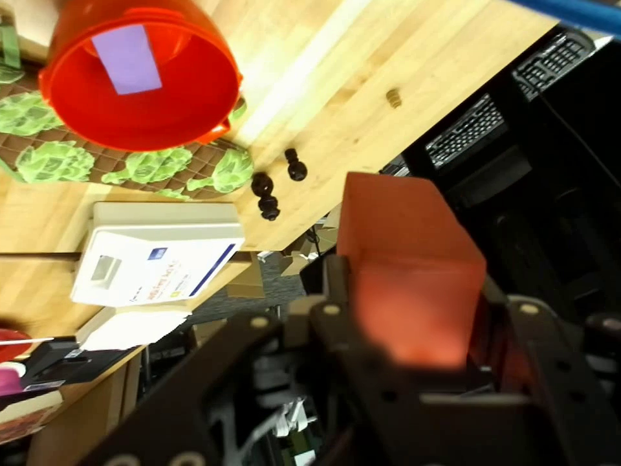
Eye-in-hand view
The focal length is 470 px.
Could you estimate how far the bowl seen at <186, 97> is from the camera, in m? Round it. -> It's roughly 0.40 meters from the lens.
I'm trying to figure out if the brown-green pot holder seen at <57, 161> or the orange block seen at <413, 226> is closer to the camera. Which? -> The orange block.
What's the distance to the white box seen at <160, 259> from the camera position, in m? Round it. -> It's about 0.65 meters away.
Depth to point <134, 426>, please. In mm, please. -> It's 84 millimeters away.
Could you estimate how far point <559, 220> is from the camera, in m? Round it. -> It's 0.93 meters away.
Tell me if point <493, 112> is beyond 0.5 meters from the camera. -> yes
